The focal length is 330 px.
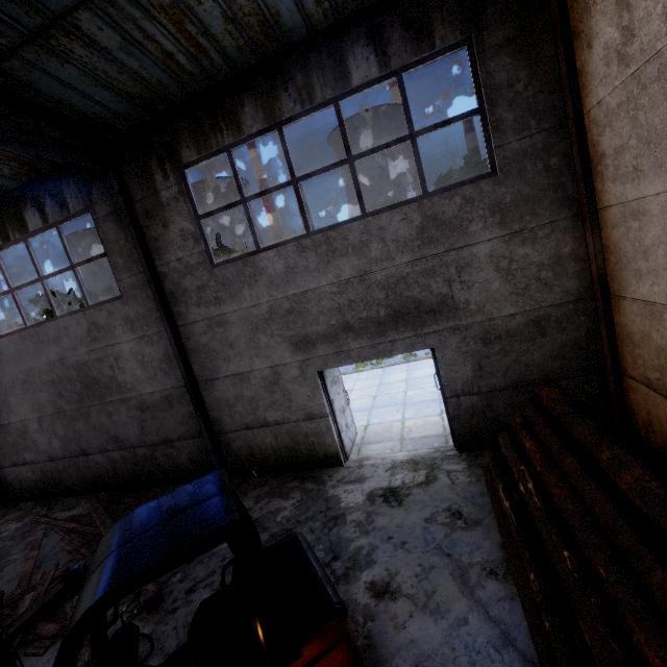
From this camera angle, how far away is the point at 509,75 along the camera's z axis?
506 cm

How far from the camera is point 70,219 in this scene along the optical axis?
759 centimetres

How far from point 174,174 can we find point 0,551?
372 inches

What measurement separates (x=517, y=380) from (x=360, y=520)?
367 centimetres

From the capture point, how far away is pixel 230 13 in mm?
4863

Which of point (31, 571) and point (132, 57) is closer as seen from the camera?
point (132, 57)

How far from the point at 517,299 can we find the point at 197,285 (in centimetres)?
623

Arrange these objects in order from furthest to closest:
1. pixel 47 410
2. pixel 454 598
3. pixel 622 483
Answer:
pixel 47 410 → pixel 454 598 → pixel 622 483

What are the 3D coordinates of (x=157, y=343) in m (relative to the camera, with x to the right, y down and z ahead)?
(-4.05, 0.23, 7.69)

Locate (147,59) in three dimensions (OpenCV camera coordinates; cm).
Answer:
(-295, -434, 529)

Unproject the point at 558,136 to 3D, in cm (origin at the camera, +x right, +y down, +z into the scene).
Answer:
(342, -301, 508)

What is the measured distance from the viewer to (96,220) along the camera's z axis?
7359 mm

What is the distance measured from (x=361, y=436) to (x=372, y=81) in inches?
294

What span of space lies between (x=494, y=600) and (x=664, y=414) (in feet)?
11.4

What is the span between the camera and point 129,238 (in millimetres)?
7258

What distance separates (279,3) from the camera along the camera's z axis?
491cm

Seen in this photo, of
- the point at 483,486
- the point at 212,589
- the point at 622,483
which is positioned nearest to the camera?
the point at 622,483

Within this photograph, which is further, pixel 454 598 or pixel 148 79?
pixel 148 79

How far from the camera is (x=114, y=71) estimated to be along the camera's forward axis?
534 centimetres

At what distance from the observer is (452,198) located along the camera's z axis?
561 centimetres

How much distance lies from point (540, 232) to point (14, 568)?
39.4ft

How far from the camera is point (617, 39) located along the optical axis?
3875 mm

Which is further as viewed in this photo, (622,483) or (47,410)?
(47,410)
